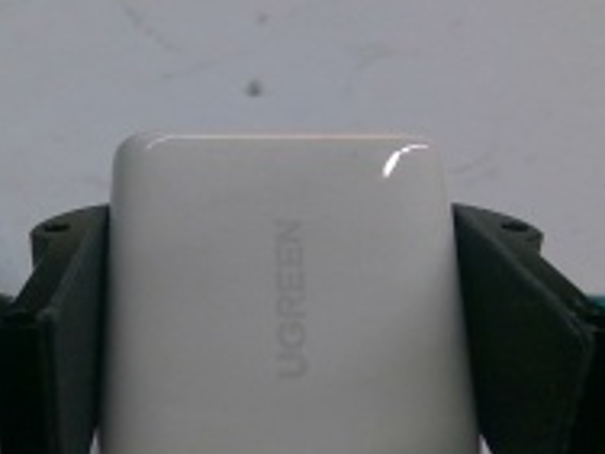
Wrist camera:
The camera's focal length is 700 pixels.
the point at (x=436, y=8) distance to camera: 26.1 centimeters
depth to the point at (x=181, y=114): 20.8 centimeters
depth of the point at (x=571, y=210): 22.2 centimeters
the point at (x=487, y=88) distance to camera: 24.4 centimeters
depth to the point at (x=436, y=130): 22.8 centimeters
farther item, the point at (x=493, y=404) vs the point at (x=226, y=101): the point at (x=226, y=101)
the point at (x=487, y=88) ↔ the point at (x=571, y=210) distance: 5.1 centimeters
